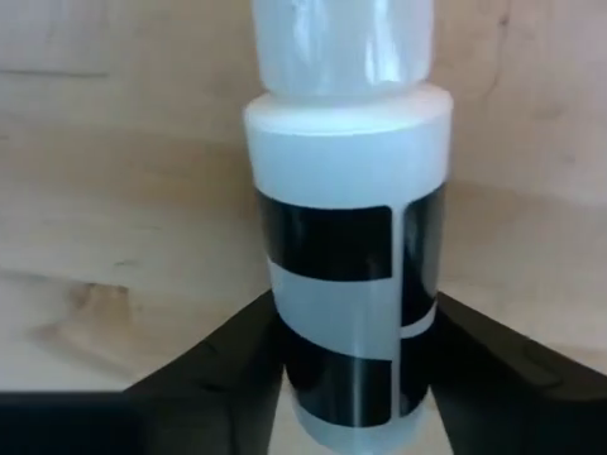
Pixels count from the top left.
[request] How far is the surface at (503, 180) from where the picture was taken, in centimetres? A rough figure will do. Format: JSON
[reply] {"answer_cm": 9}
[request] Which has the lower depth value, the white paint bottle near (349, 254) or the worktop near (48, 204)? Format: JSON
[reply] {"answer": "white paint bottle"}
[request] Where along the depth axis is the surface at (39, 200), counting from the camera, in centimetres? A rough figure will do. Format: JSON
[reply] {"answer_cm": 10}
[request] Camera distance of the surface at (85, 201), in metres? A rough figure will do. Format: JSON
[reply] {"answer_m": 0.10}
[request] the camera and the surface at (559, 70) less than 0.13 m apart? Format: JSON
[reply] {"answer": true}
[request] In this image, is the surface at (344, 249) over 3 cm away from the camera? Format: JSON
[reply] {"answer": true}
